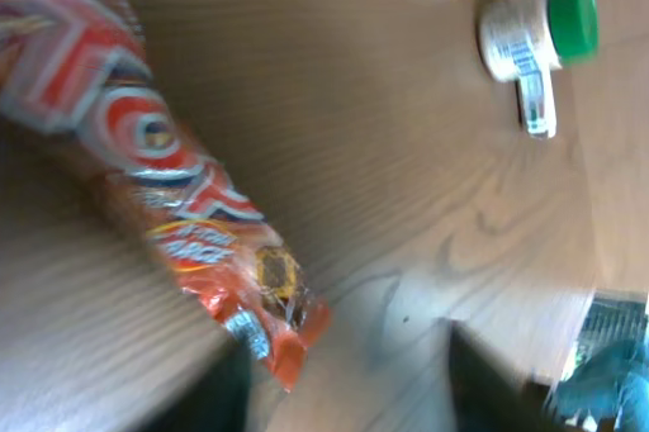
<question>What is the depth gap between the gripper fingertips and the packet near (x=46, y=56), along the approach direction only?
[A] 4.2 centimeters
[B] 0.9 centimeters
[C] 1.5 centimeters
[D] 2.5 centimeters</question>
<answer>A</answer>
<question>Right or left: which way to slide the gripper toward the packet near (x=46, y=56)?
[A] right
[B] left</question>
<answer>B</answer>
